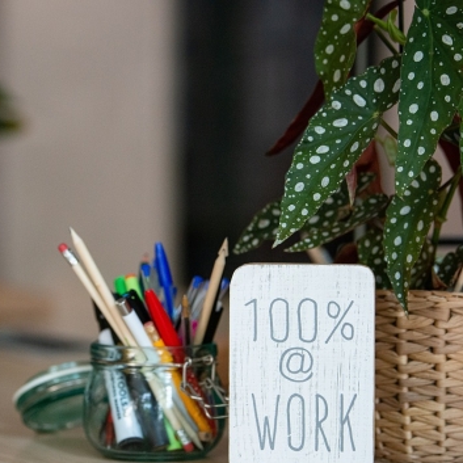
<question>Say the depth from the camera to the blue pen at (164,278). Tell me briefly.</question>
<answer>I'd estimate 112.8 cm.</answer>
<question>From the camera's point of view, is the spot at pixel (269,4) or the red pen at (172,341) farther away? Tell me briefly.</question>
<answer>The spot at pixel (269,4).</answer>
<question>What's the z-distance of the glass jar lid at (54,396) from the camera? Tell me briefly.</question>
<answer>118.5 cm.</answer>
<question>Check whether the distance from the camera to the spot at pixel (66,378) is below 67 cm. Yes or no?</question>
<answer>No</answer>
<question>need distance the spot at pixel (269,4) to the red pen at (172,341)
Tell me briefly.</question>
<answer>About 187.4 cm.</answer>
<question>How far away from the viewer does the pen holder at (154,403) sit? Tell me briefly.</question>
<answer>Roughly 107.7 cm.</answer>
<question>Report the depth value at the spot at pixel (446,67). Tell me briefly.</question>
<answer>I'd estimate 98.3 cm.</answer>
